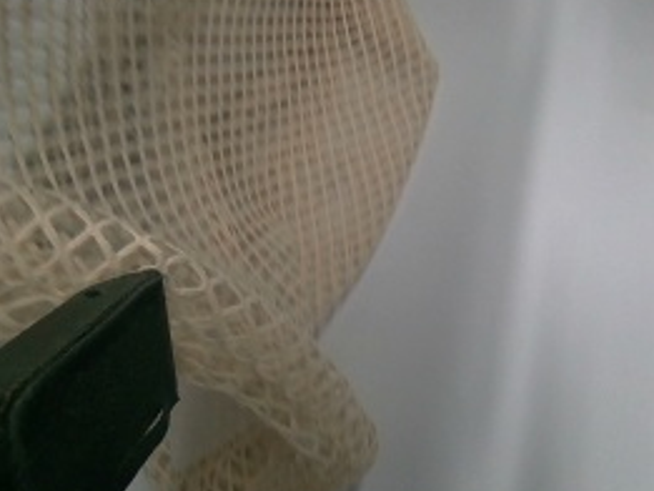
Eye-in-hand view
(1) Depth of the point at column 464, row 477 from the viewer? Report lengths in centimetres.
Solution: 16.2 cm.
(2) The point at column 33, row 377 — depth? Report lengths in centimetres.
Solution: 6.3 cm.
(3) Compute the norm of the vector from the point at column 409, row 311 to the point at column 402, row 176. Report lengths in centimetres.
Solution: 5.9 cm.
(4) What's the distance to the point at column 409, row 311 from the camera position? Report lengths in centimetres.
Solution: 19.3 cm.
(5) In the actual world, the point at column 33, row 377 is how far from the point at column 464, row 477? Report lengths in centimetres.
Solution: 13.6 cm.
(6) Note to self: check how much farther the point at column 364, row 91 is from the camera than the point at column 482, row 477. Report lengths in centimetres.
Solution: 8.2 cm.
